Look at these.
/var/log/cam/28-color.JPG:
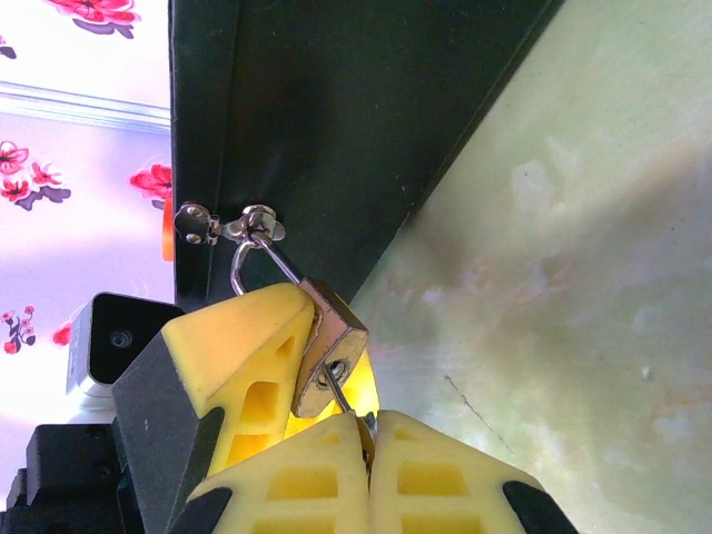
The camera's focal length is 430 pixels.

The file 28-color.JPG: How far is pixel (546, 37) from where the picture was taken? Estimated at 4.5 inches.
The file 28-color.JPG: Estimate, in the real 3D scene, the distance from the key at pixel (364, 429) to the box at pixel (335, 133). It comes to 3.5 inches.
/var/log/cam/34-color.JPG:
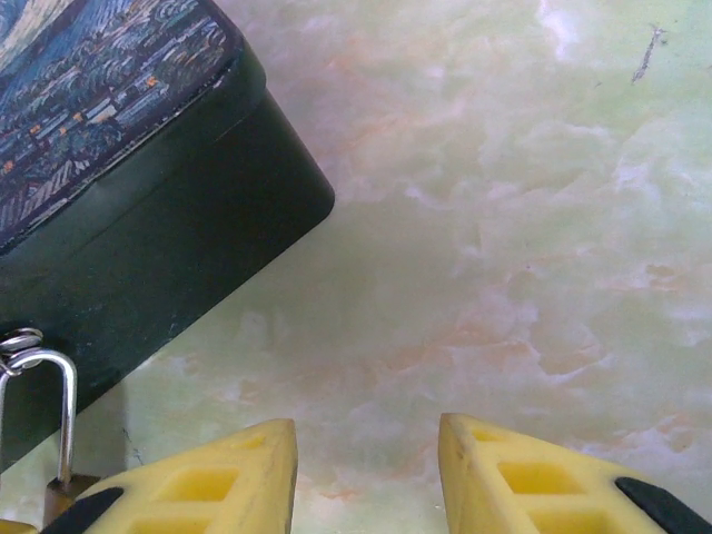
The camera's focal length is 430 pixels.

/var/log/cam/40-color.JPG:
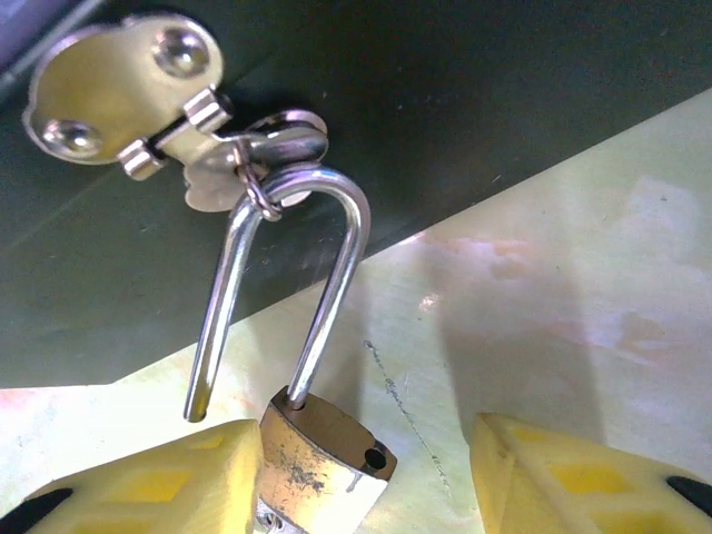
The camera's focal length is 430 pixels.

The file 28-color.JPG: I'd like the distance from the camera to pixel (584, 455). 3.8 inches, roughly.
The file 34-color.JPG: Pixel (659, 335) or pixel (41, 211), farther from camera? Pixel (659, 335) is further away.
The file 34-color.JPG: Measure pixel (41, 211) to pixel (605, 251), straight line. Around 7.0 inches.
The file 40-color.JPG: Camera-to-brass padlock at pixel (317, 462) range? I'd say 3.5 inches.
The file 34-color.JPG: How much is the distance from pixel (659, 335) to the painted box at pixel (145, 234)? ~6.6 inches
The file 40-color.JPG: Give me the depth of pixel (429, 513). Pixel (429, 513) sits about 3.8 inches away.
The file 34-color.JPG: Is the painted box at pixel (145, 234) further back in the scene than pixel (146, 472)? Yes.
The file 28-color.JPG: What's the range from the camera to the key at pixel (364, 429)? 3.3 inches, roughly.
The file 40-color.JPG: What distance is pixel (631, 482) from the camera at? Estimated at 2.5 inches.
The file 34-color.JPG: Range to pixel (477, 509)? The depth is 2.6 inches.
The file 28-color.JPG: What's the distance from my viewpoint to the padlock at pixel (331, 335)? Estimated at 4.4 inches.
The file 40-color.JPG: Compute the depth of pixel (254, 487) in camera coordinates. That's 3.4 inches.
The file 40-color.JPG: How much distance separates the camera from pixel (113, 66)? That's 1.7 inches.
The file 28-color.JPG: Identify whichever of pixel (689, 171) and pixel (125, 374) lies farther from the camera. Pixel (125, 374) is deeper.
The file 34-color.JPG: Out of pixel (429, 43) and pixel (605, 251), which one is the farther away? The farther one is pixel (429, 43).
